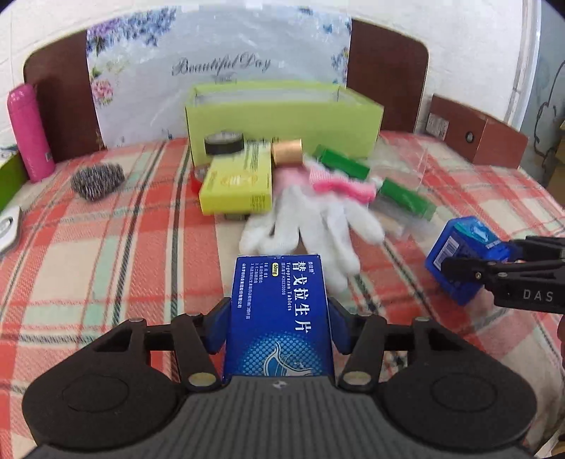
Please identify which of the pink cloth at pixel x=339, y=184 and the blue tablet box at pixel x=279, y=311 is nearest the camera. Tell me briefly.
The blue tablet box is closer to the camera.
Quick one: depth of the steel scourer at pixel x=97, y=180, in centimetres? Tell me briefly.
Somewhere near 26.1 centimetres.
is the yellow-green carton at pixel x=237, y=184 more distant from the lens than the black tape roll at pixel x=224, y=143
True or false?
False.
distance the yellow-green carton at pixel x=237, y=184 and the pink cloth at pixel x=339, y=184
(in centimetres) Tell me briefly.
My estimate is 9.6 centimetres.
